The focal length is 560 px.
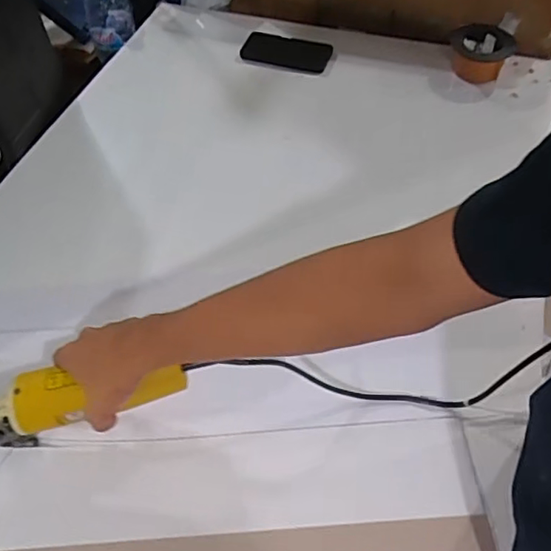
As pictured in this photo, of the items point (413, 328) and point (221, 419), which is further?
point (221, 419)

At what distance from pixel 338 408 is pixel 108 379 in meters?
0.256

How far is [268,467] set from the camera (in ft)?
2.001

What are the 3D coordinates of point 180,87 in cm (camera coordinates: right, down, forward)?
(-18.0, -35.8, 104.0)

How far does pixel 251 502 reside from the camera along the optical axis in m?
0.591

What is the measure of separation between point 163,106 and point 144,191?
169 mm

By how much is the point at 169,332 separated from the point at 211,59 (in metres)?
0.740

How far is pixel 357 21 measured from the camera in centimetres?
99.6

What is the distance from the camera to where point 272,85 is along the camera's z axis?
39.66 inches

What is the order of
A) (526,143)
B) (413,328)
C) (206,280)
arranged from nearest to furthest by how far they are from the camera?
1. (413,328)
2. (206,280)
3. (526,143)

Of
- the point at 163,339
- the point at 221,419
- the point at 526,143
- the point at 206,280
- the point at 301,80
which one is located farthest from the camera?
the point at 301,80

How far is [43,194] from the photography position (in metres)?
0.909

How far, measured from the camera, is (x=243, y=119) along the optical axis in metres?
1.012

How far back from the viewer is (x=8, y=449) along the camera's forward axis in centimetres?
62.2

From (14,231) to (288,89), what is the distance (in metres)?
0.522

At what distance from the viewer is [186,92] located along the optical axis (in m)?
1.036

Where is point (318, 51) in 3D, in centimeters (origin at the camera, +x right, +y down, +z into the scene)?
(7.9, -41.2, 99.9)

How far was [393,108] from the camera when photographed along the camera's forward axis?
0.925 meters

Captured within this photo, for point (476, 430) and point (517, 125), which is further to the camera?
point (517, 125)

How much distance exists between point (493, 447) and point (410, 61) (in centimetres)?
66.5

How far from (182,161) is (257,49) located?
25.8cm

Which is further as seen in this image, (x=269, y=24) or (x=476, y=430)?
(x=269, y=24)

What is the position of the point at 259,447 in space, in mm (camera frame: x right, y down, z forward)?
(-17, 180, 620)
